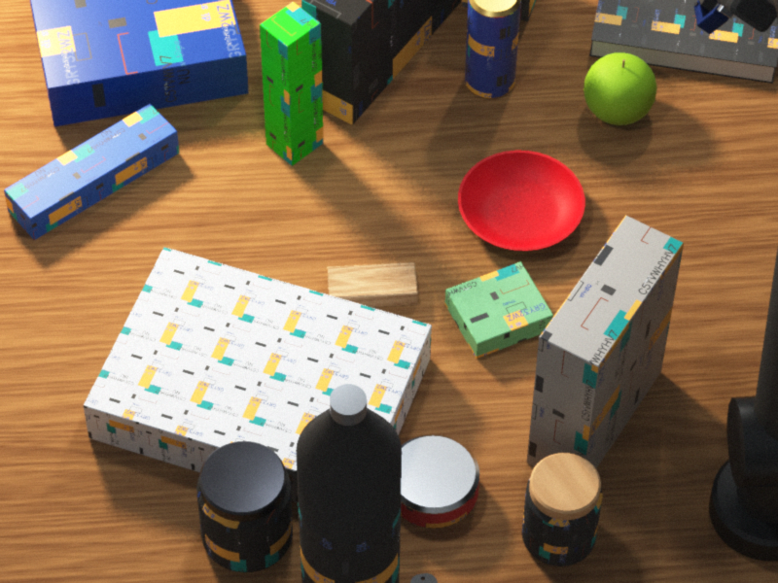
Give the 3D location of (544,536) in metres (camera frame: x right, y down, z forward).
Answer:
(0.139, 0.220, 2.179)

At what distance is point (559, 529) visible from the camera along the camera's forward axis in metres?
2.159

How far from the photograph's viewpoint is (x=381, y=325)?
230.5 centimetres

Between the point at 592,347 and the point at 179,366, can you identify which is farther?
the point at 179,366

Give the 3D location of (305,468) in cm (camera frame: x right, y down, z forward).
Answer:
(-6.8, 14.6, 200.0)

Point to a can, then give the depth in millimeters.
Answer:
(492, 47), 2474 millimeters

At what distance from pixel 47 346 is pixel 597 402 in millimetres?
556

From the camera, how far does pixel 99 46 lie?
8.208 feet

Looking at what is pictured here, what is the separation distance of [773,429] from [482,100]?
1.945 feet

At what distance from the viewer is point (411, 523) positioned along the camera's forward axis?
7.347ft

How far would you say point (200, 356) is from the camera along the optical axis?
7.491 feet

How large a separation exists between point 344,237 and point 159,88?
0.256 metres

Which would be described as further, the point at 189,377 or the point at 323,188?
the point at 323,188

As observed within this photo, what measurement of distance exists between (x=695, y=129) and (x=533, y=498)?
1.777ft

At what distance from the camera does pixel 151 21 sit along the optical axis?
8.274 feet

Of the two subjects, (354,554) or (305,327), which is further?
(305,327)

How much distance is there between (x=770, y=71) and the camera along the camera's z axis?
100.27 inches

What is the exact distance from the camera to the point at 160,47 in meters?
2.502
